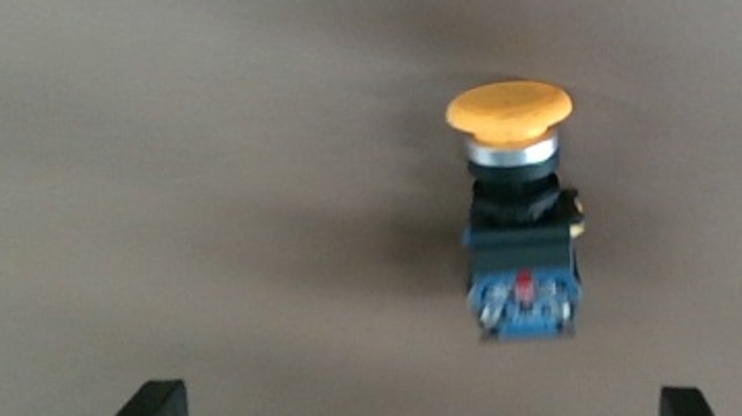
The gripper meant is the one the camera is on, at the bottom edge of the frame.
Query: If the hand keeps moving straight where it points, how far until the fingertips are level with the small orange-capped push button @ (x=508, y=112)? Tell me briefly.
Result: Approximately 3.1 inches.
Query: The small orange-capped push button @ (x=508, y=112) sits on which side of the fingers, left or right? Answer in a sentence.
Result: It's right for the small orange-capped push button @ (x=508, y=112).
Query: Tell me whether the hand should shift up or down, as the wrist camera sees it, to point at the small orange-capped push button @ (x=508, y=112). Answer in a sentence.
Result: Nudge it up.
